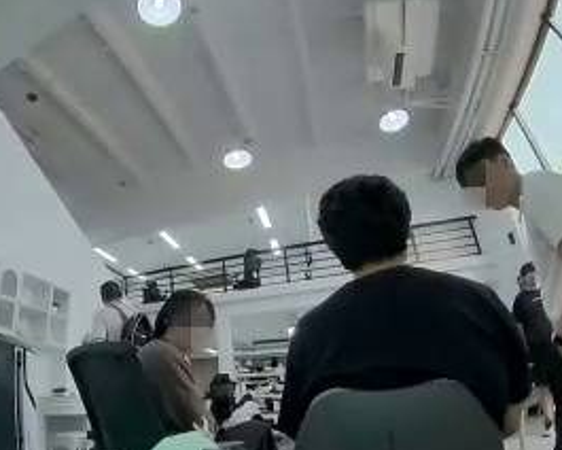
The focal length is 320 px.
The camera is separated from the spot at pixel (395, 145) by 20.8 ft.
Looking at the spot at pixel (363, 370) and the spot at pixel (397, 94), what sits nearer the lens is the spot at pixel (363, 370).
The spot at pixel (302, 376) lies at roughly 2.1 ft from the camera.
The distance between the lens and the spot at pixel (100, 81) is 15.3 ft.
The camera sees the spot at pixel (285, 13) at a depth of 14.8 ft.
